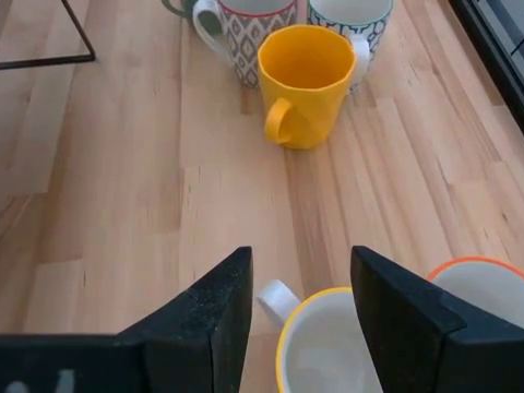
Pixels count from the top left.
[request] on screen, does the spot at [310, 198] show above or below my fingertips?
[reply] above
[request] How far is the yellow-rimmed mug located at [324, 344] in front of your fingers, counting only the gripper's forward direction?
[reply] about 9.6 cm
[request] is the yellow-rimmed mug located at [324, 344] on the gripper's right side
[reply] yes
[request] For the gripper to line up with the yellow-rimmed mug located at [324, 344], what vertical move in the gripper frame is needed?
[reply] down 12.4 cm
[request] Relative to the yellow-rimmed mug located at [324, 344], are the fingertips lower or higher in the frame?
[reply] higher
